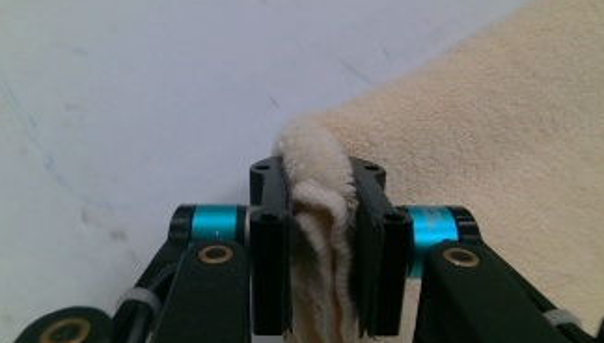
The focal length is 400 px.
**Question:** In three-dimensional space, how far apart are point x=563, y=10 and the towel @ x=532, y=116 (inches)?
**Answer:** Estimated: 2.9 inches.

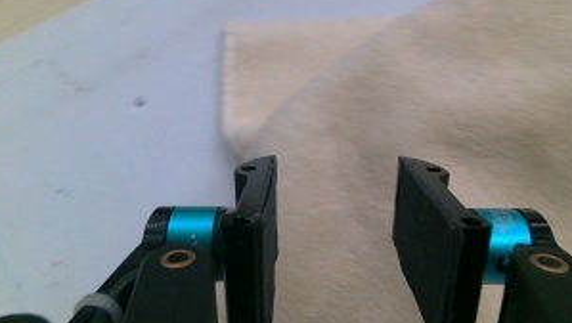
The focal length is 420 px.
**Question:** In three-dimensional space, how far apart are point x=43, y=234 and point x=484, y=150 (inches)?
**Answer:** Estimated: 7.5 inches.

